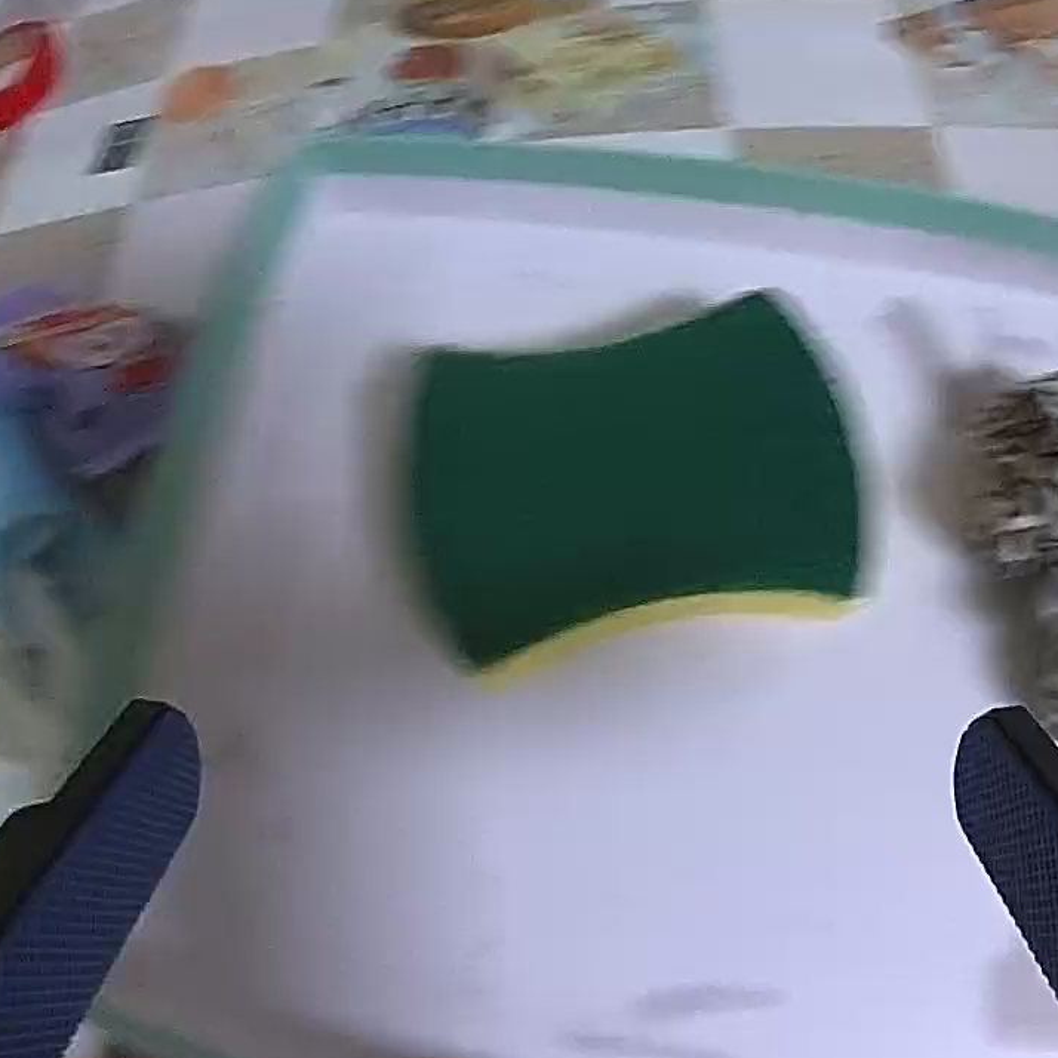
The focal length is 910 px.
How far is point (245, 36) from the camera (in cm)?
30.7
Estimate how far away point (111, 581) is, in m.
0.214
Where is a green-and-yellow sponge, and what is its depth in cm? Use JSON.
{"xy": [680, 470], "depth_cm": 18.7}
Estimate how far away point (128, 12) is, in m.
0.327
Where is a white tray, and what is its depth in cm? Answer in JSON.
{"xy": [655, 917], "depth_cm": 17.6}
